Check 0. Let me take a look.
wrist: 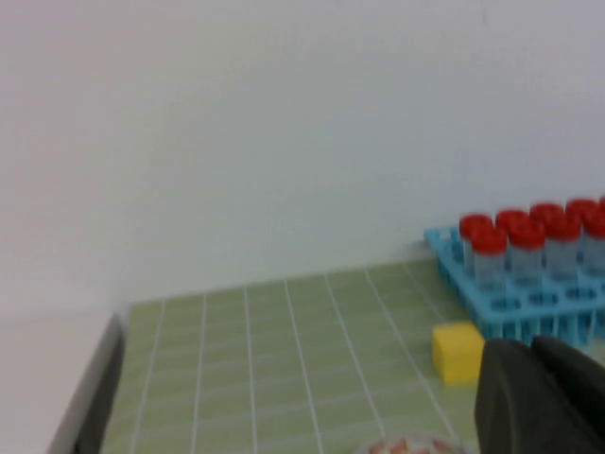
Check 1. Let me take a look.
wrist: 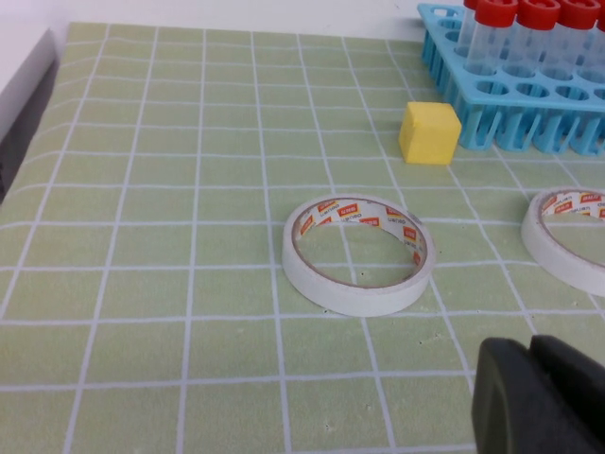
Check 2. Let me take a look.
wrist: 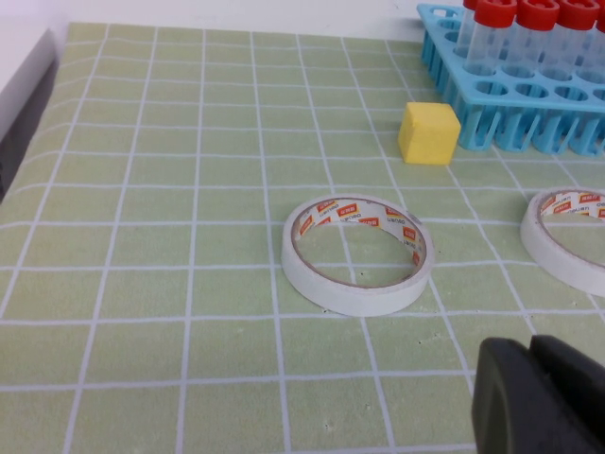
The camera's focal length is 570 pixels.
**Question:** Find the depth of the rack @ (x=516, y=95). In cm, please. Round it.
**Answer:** ~49 centimetres

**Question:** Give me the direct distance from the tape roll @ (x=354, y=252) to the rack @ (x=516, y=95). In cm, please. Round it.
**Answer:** ~21 centimetres

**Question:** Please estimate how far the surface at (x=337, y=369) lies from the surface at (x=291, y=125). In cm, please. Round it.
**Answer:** ~28 centimetres

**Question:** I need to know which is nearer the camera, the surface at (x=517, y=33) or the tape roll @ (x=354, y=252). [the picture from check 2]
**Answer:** The tape roll @ (x=354, y=252)

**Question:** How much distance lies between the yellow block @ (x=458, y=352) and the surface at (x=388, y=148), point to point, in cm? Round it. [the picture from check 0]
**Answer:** ~26 centimetres

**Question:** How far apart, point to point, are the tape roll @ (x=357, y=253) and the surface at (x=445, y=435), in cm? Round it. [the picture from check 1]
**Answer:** ~14 centimetres

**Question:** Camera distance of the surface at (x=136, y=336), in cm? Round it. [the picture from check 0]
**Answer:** ~68 centimetres

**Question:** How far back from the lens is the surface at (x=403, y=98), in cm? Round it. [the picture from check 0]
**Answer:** ~64 centimetres

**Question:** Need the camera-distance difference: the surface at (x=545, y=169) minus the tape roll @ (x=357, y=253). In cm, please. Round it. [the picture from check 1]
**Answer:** ~12 centimetres

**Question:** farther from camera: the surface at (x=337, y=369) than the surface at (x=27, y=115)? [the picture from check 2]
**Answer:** No

